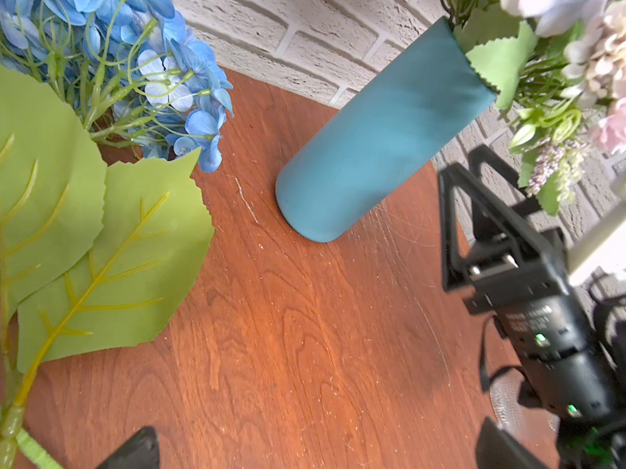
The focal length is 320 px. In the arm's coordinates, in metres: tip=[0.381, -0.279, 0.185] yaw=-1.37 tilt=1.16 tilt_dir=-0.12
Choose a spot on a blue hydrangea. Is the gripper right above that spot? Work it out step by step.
Blue hydrangea: pixel (91, 21)
Spot straight below the gripper: (163, 467)
Gap right in the image: about -0.124 m
Gap up in the image: about 0.225 m
Image right, in the arm's axes = (cos(yaw), sin(yaw)) = (cos(-1.37), sin(-1.37)) = (0.199, -0.980)
Image up, in the arm's axes = (-sin(yaw), cos(yaw)) = (0.980, 0.199)
Move = gap right * image right + gap up * image up = -0.124 * (0.199, -0.980) + 0.225 * (0.980, 0.199) = (0.196, 0.166) m
Target = tip + move = (0.381, -0.279) + (0.196, 0.166) = (0.577, -0.113) m
Length of the move = sqrt(0.196^2 + 0.166^2) = 0.257 m
Lined up (within 0.02 m)? 0.257 >= 0.02, so no
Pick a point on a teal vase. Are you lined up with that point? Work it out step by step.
Teal vase: pixel (381, 129)
Spot straight below the gripper: (163, 467)
Gap right in the image: about 0.080 m
Gap up in the image: about 0.219 m
Image right, in the arm's axes = (cos(yaw), sin(yaw)) = (cos(-1.37), sin(-1.37)) = (0.199, -0.980)
Image up, in the arm's axes = (-sin(yaw), cos(yaw)) = (0.980, 0.199)
Move = gap right * image right + gap up * image up = 0.080 * (0.199, -0.980) + 0.219 * (0.980, 0.199) = (0.231, -0.035) m
Target = tip + move = (0.381, -0.279) + (0.231, -0.035) = (0.612, -0.314) m
Length of the move = sqrt(0.231^2 + (-0.035)^2) = 0.234 m
Lined up (within 0.02 m)? 0.234 >= 0.02, so no
